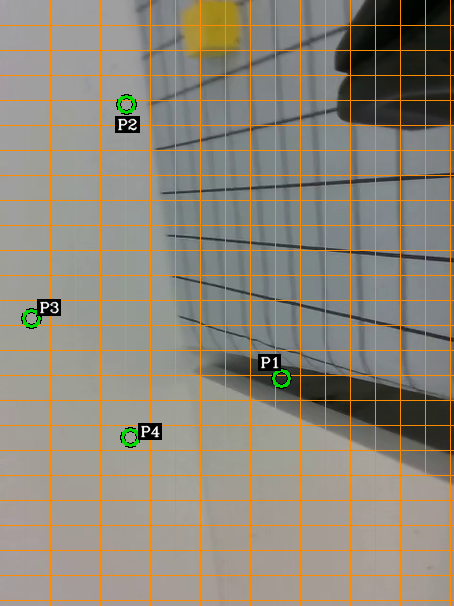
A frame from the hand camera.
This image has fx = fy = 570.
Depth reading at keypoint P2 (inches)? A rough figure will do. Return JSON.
{"value_in": 25}
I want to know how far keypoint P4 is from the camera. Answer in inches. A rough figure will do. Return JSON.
{"value_in": 27}
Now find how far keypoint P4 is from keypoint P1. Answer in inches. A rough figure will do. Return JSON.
{"value_in": 8}
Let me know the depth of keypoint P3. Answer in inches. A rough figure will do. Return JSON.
{"value_in": 24}
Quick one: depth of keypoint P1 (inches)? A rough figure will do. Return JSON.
{"value_in": 28}
